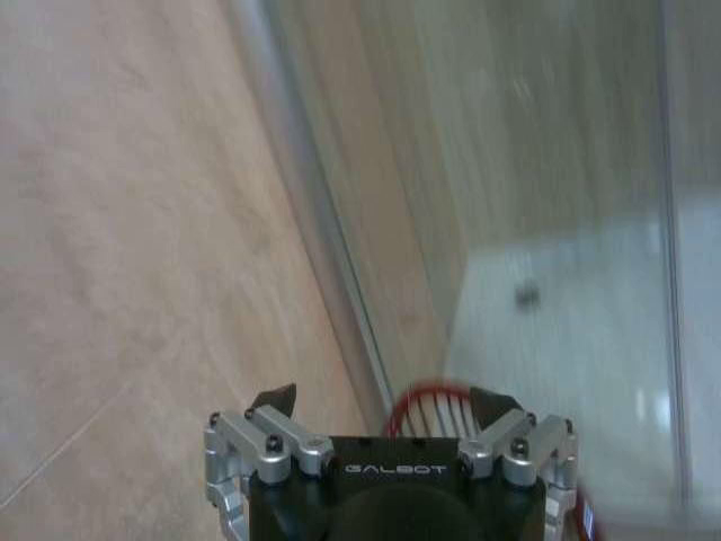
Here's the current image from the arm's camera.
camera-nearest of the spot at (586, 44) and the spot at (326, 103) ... The spot at (586, 44)
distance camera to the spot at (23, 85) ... 24 centimeters
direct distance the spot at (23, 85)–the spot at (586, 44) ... 47 centimeters
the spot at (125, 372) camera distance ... 28 centimeters
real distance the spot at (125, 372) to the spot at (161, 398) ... 3 centimeters
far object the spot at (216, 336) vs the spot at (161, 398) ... The spot at (216, 336)
